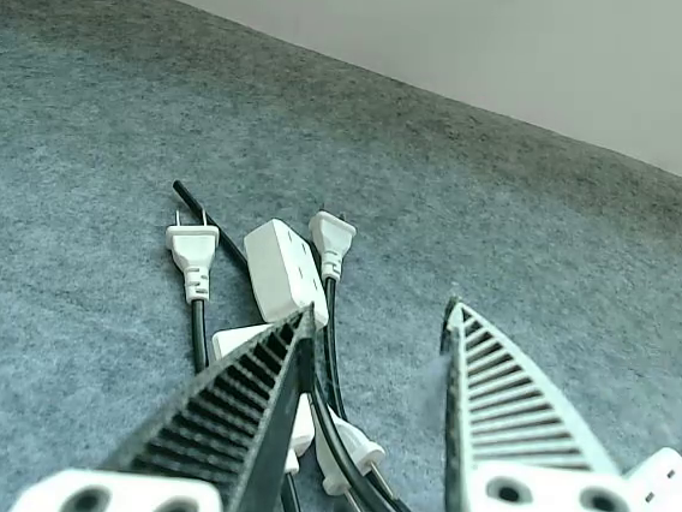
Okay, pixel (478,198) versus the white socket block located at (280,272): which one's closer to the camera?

The white socket block located at (280,272), I think.

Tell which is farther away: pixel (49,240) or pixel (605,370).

Pixel (605,370) is further away.

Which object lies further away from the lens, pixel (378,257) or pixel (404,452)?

That's pixel (378,257).

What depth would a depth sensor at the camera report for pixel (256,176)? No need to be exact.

The depth is 30 cm.

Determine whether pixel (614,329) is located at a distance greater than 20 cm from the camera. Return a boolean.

True

